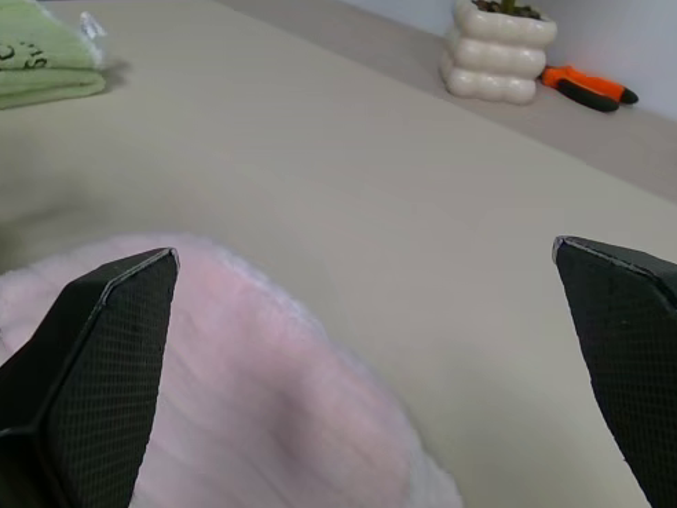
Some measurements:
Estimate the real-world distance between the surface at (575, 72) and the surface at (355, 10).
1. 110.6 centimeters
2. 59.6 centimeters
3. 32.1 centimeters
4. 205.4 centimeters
3

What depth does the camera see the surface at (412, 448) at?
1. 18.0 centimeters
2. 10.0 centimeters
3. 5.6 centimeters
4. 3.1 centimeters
1

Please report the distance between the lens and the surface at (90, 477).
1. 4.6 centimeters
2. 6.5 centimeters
2

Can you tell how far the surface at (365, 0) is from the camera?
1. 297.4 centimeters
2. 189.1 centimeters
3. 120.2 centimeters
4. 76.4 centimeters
4

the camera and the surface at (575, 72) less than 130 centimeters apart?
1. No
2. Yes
2

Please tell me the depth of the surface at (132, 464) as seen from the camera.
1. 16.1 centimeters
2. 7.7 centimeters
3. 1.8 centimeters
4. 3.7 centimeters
2

